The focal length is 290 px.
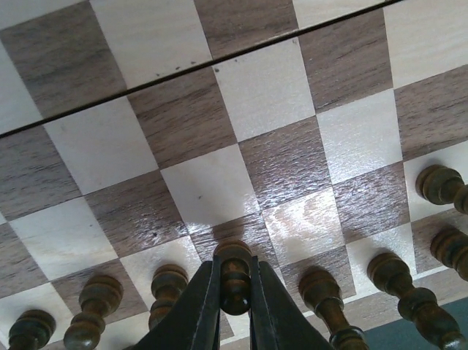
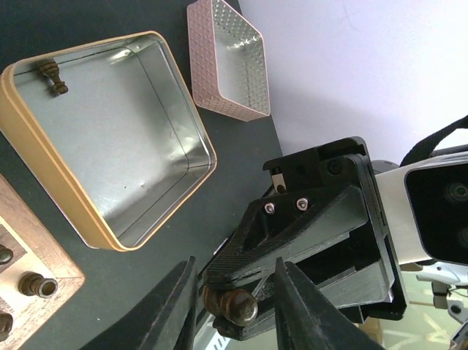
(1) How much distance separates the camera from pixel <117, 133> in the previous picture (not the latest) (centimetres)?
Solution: roughly 10.1cm
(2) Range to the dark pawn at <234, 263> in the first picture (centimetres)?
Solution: roughly 9.6cm
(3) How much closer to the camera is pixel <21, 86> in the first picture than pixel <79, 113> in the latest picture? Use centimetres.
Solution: 19.9cm
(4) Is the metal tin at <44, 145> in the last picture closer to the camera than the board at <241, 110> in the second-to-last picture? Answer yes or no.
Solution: no
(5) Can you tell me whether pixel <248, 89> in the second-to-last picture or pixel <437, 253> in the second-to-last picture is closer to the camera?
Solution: pixel <248, 89> in the second-to-last picture
